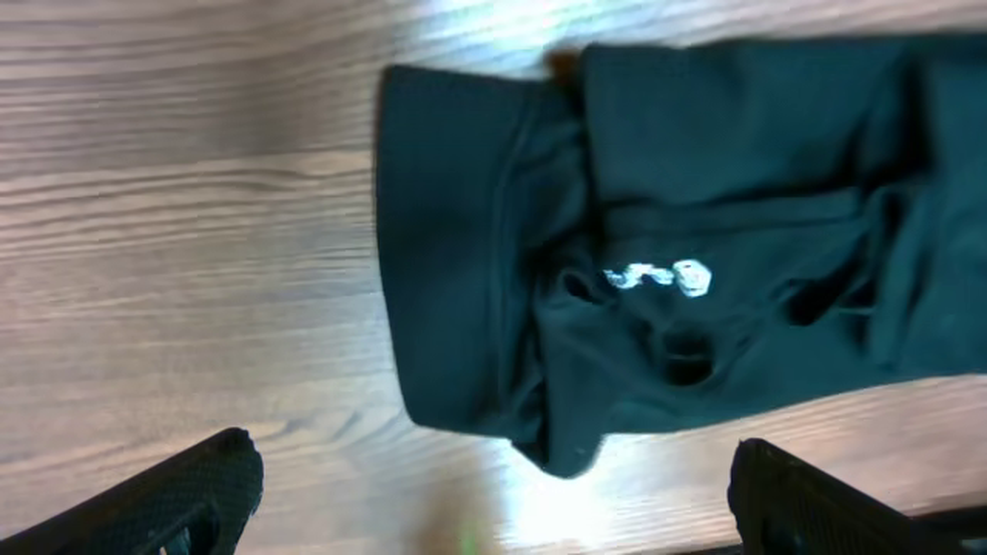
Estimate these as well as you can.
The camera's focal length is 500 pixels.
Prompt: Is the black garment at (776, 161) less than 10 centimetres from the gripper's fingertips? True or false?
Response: false

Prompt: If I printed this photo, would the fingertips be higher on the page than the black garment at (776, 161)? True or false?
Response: false

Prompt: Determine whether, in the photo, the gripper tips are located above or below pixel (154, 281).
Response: below

